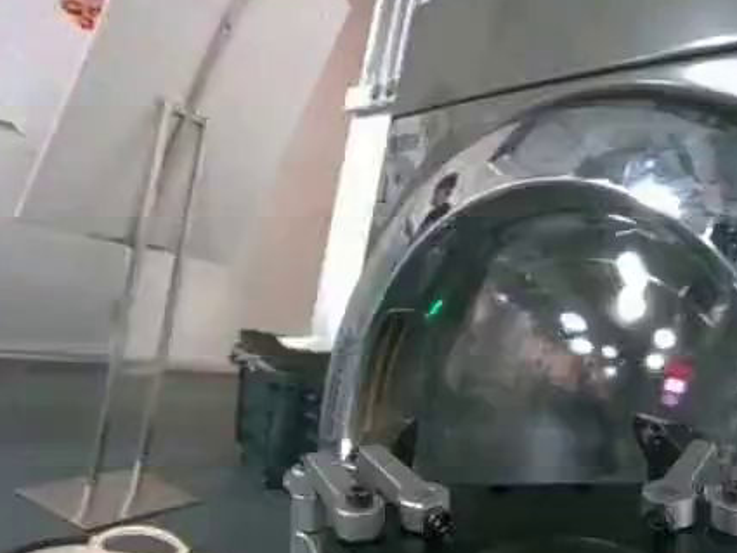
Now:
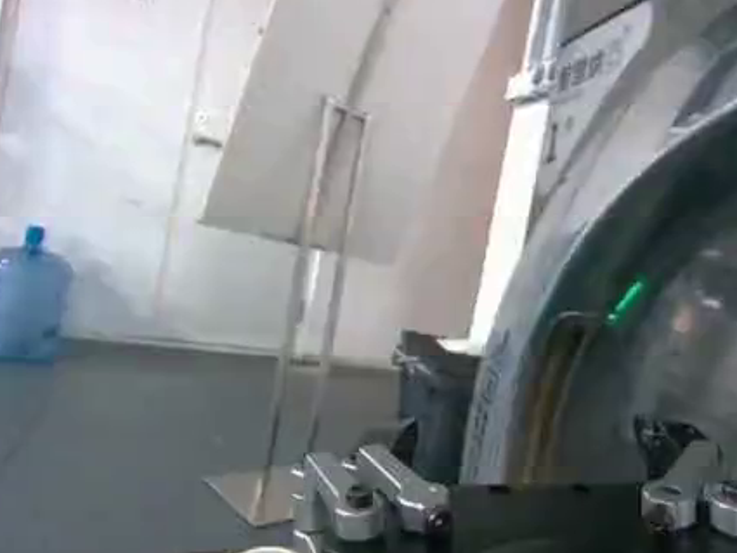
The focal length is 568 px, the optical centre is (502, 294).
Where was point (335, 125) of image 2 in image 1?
[173, 129]
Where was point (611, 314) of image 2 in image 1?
[427, 314]
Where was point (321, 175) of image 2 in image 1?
[157, 177]
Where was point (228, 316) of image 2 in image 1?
[25, 319]
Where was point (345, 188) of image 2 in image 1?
[183, 190]
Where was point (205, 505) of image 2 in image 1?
[24, 515]
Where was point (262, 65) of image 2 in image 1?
[93, 65]
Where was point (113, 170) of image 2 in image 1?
out of view
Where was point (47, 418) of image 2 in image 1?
out of view
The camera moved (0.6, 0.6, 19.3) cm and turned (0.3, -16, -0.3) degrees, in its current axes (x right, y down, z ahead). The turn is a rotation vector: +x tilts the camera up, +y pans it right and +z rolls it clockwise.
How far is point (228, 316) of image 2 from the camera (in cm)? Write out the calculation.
Same point in image 1: (25, 319)
Lens distortion: too large to triangulate
Estimated depth: about 302.4 cm
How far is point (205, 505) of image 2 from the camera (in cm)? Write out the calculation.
Same point in image 1: (24, 515)
Lens distortion: too large to triangulate
Estimated depth: about 135.8 cm
